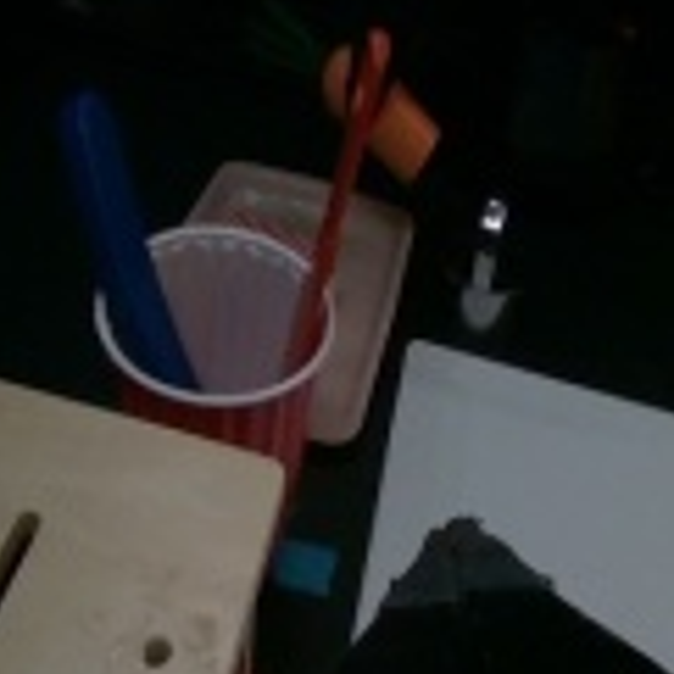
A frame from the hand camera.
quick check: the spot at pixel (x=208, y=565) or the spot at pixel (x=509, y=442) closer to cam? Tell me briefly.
Looks like the spot at pixel (x=208, y=565).
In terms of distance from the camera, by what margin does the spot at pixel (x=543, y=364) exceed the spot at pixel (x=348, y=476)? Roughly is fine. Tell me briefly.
8cm, approximately.
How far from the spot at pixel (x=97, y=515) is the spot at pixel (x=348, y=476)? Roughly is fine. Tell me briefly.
19cm or so.
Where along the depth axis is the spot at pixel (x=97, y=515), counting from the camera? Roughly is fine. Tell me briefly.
Depth: 28cm.
